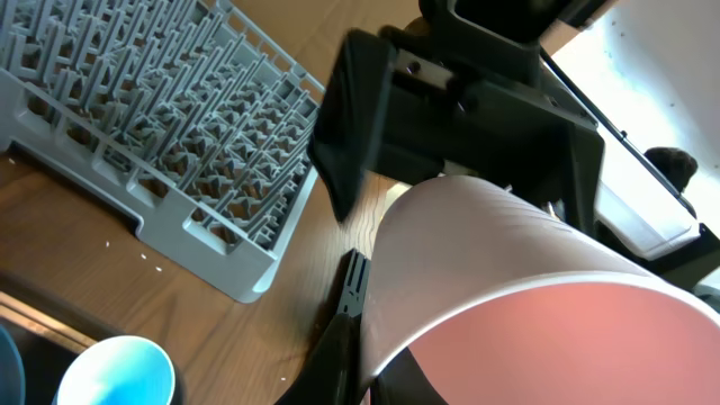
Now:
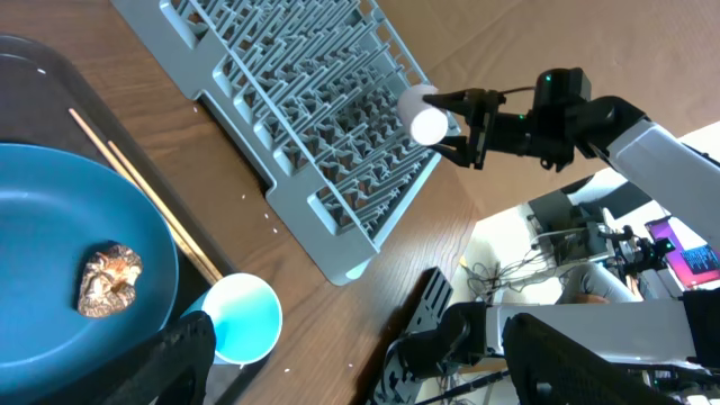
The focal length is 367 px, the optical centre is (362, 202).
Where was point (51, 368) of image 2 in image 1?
out of view
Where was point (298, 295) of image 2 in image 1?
[205, 329]
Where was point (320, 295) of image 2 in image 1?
[230, 319]
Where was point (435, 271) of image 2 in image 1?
[353, 253]
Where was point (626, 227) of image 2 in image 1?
hidden
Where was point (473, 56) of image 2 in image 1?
[337, 29]
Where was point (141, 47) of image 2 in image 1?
out of view
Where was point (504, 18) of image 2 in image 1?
out of view
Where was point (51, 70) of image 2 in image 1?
out of view
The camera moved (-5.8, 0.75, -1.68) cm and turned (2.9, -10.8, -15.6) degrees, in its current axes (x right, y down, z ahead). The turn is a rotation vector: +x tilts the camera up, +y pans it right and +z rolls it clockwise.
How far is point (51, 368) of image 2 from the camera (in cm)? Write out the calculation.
Match in image 1: out of view, so can't triangulate
Depth ≈ 27.5 cm
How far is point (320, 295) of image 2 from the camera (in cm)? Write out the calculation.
Match in image 1: (230, 319)
Lens distortion: small
Without the rotation = (230, 319) rotated by (-2.9, 10.8, 15.6) degrees = (274, 303)
Parallax in x = 274 - 320 = -46 px
Pixels from centre = 274 - 362 = -88 px
Depth = (focal length · move right - pixels from centre · move ahead) / parallax = (367 · (-5.8) - (-88) · (-1.68)) / (-46) = (-2128.6 - 147.84) / (-46) = -2276.44 / (-46) = 49.5 cm
